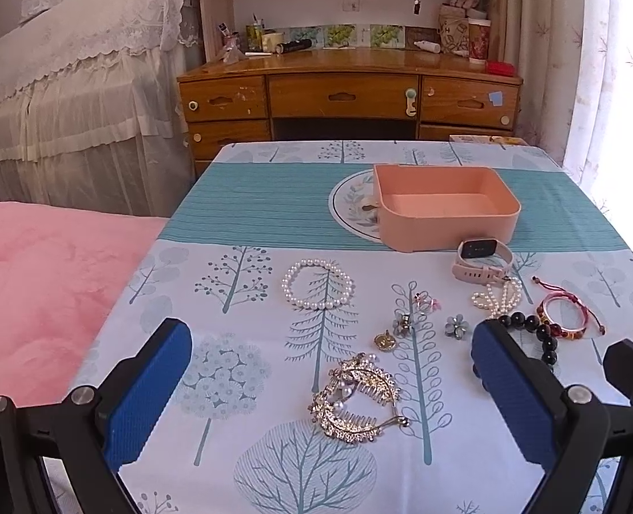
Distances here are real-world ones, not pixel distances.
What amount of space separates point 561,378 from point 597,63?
746 millimetres

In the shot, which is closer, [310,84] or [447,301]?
[447,301]

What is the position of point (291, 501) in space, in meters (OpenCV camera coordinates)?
(-0.019, 0.172, 0.202)

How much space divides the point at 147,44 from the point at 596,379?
4.961 ft

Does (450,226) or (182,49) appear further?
(182,49)

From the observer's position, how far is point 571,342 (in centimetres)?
26.8

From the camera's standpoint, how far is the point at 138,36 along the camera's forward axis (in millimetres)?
1011

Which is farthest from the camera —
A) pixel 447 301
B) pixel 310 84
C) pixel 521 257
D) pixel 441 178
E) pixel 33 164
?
pixel 33 164

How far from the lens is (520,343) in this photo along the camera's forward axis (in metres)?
0.28

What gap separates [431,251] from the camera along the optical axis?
1.294ft

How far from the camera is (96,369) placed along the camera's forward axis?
0.29 metres

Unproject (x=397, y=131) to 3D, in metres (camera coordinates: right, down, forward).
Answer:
(0.267, -0.412, 1.083)

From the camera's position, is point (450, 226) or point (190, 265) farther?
point (190, 265)

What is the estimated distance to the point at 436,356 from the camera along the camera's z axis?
28.6 cm

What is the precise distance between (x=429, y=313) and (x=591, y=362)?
175 mm

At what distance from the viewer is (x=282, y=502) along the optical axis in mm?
201

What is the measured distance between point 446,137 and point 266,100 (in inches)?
24.16

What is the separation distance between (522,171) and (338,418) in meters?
0.52

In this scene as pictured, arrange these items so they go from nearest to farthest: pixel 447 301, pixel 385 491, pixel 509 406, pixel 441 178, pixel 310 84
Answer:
pixel 509 406
pixel 385 491
pixel 447 301
pixel 441 178
pixel 310 84

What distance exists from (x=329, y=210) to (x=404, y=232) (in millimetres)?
129

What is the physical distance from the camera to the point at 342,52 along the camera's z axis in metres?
1.23

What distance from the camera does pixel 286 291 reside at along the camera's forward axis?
1.159ft

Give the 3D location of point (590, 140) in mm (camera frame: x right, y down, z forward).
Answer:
(648, -256, 610)
